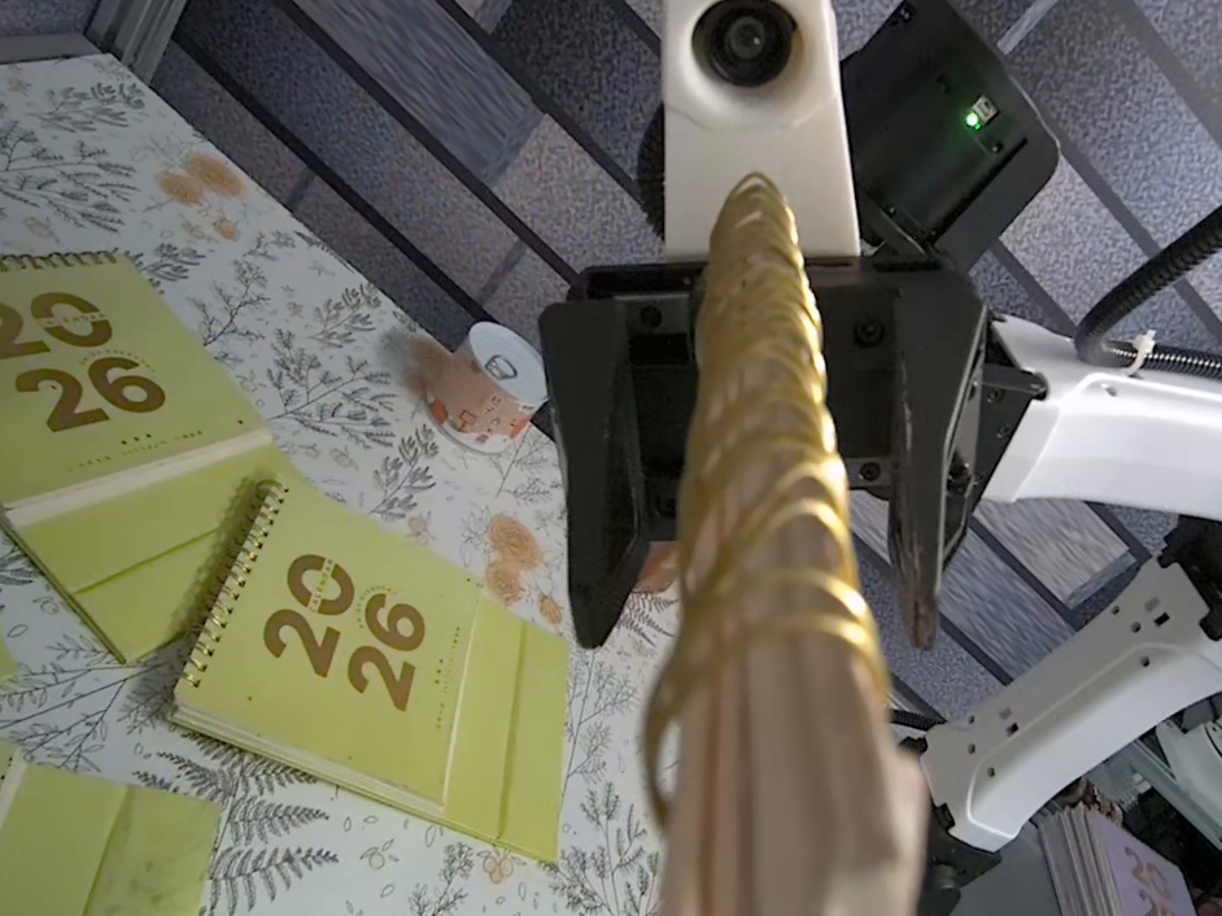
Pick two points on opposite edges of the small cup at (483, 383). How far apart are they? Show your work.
Physical size ≈ 7.3 cm
Endpoints: (449, 356), (530, 420)
Size in pixels = √((530 − 449)² + (420 − 356)²) = 103 px
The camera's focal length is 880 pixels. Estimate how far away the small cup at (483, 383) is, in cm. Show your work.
Depth = focal length × physical size ÷ size in pixels = 880 × 7.3 ÷ 103 = 62.4 cm
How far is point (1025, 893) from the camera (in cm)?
84.7
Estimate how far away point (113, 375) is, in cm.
46.7
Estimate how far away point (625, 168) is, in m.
0.723
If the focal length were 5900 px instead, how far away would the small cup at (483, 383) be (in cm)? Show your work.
Depth = focal length × physical size ÷ size in pixels = 5900 × 7.3 ÷ 103 = 418.2 cm
